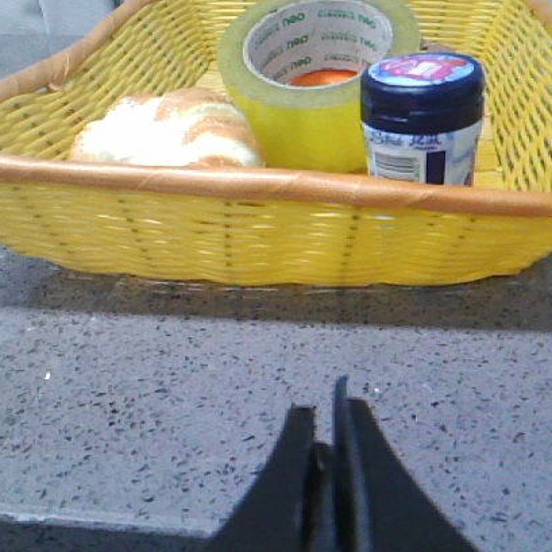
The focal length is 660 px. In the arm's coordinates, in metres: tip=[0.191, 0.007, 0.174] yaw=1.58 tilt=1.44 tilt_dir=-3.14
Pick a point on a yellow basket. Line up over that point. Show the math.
Yellow basket: at (139, 238)
Where the gripper would land: below the picture
Gap right in the picture ≈ -0.071 m
Gap up in the picture ≈ 0.142 m
Picture right, in the arm's axes = (cos(yaw), sin(yaw)) = (cos(1.58), sin(1.58)) = (-0.009, 1.000)
Picture up, in the arm's axes = (-sin(yaw), cos(yaw)) = (-1.000, -0.009)
Move = gap right × picture right + gap up × picture up = -0.071 × (-0.009, 1.000) + 0.142 × (-1.000, -0.009) = (-0.141, -0.072) m
New position = tip + move = (0.191, 0.007) + (-0.141, -0.072) = (0.050, -0.065) m
Length of the move = √((-0.141)² + (-0.072)²) = 0.158 m
Lined up to begin with (within 0.02 m)? 0.158 ≥ 0.02, so no
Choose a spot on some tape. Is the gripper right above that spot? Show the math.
Tape: at (301, 31)
Where the gripper would land: below the picture
Gap right in the picture ≈ -0.011 m
Gap up in the picture ≈ 0.332 m
Picture right, in the arm's axes = (cos(yaw), sin(yaw)) = (cos(1.58), sin(1.58)) = (-0.009, 1.000)
Picture up, in the arm's axes = (-sin(yaw), cos(yaw)) = (-1.000, -0.009)
Move = gap right × picture right + gap up × picture up = -0.011 × (-0.009, 1.000) + 0.332 × (-1.000, -0.009) = (-0.332, -0.014) m
New position = tip + move = (0.191, 0.007) + (-0.332, -0.014) = (-0.141, -0.007) m
Length of the move = √((-0.332)² + (-0.014)²) = 0.332 m
Lined up (within 0.02 m)? 0.332 ≥ 0.02, so no
